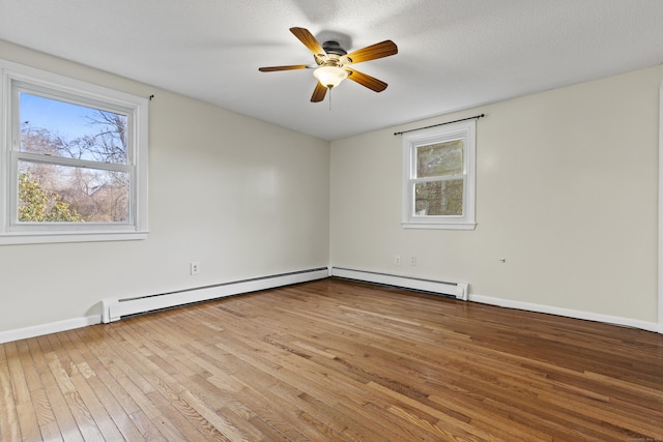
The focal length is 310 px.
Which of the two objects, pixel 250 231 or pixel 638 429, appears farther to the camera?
pixel 250 231

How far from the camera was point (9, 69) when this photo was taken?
251 centimetres

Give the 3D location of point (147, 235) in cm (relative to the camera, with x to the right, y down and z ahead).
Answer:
(-196, 15, 330)

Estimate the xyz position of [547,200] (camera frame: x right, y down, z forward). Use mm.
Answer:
(2317, -222, 3328)

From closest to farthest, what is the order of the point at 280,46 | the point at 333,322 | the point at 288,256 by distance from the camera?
the point at 280,46 → the point at 333,322 → the point at 288,256

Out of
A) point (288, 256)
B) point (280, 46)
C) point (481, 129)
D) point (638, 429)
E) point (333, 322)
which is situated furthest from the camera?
point (288, 256)

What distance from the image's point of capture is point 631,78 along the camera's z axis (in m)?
2.89

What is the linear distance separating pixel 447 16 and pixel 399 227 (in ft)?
9.41

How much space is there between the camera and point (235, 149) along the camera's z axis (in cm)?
411

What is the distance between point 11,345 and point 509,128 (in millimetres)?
5115

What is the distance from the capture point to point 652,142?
2.79 m

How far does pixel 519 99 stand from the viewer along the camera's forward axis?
3.51m

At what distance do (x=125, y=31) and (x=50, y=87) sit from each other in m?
1.03

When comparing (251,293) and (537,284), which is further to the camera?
(251,293)

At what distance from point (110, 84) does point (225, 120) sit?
1.24m

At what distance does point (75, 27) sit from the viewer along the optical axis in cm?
230

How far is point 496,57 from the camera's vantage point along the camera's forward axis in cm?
267

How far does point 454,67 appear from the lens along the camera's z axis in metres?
2.86

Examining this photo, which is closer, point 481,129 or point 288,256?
point 481,129

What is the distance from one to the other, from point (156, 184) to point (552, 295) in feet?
14.5

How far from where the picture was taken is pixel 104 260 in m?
3.00

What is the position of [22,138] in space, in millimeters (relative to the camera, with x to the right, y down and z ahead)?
(-2616, -701, 2625)

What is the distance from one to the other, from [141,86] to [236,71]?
112 cm
